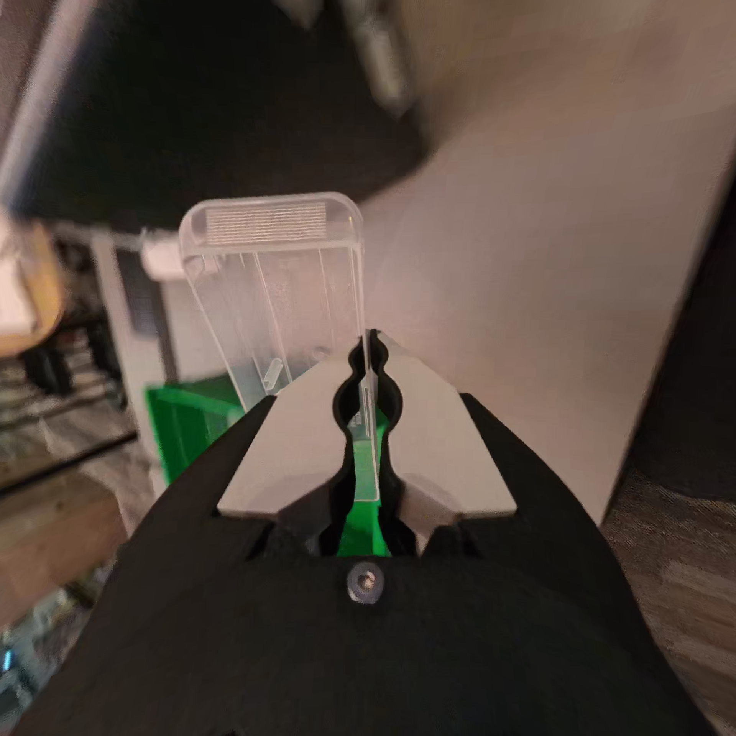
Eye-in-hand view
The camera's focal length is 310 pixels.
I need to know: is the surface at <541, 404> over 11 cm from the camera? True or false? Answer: True.
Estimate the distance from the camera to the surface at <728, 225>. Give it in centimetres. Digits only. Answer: 18.2
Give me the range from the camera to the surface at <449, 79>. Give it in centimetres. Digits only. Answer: 22.4
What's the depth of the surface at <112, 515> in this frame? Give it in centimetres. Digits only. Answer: 267.1
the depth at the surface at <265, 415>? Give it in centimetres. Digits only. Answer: 8.7
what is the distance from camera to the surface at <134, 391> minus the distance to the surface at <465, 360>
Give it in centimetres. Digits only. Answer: 31.9
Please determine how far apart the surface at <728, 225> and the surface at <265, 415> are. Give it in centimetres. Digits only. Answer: 27.7
